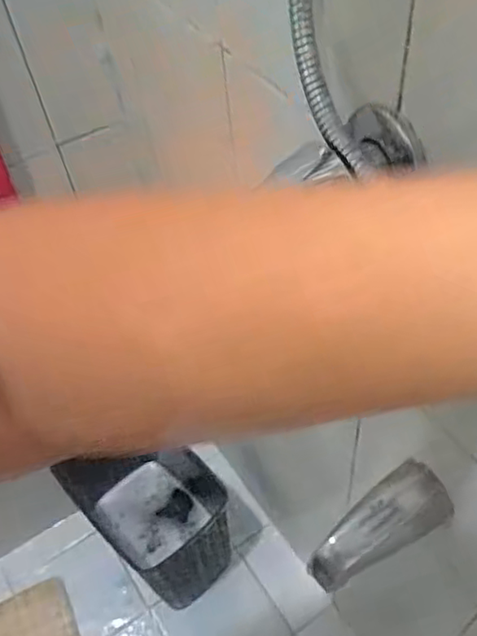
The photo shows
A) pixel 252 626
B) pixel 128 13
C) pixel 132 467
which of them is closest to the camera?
pixel 128 13

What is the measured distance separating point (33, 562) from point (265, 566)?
46.6cm

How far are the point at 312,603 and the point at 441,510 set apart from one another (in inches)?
29.65

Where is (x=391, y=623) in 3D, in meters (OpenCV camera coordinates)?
(0.295, 0.590, 1.170)

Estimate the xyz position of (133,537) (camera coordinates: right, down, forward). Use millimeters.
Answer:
(-199, 422, 1203)

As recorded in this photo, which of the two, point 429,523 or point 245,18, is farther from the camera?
point 245,18

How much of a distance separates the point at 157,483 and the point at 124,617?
0.255m

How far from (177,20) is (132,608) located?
1.022 meters

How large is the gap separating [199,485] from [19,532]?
380 mm

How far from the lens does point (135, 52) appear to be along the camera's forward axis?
0.798 meters

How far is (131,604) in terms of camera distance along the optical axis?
1205 millimetres

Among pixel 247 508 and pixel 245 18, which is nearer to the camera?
pixel 245 18

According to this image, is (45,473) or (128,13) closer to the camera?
(128,13)

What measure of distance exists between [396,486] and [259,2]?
1.972ft

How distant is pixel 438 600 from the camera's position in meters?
1.148

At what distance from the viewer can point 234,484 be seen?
1.312 m

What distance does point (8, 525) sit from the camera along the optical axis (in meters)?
1.299

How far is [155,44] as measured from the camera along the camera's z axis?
2.621ft

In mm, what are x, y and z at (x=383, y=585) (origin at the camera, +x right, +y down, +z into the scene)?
(285, 524, 1190)

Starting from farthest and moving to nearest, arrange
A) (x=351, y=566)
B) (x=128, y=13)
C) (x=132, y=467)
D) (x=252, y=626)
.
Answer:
(x=132, y=467), (x=252, y=626), (x=128, y=13), (x=351, y=566)

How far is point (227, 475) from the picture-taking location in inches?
53.64

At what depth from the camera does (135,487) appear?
1.270m

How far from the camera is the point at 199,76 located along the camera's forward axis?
2.808ft
